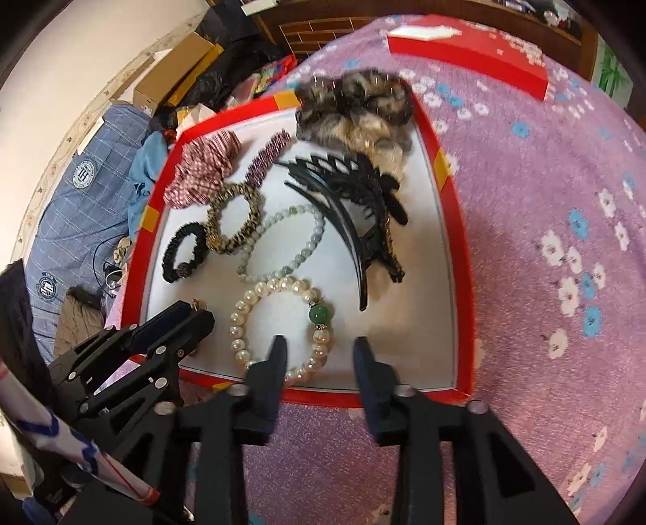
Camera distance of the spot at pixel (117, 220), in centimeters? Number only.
81
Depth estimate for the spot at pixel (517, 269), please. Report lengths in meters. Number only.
0.12
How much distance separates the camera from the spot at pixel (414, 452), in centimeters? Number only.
5
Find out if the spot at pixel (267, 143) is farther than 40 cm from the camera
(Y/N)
N.
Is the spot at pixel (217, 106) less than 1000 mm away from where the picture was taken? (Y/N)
Y.
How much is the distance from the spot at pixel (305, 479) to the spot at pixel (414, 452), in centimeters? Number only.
11
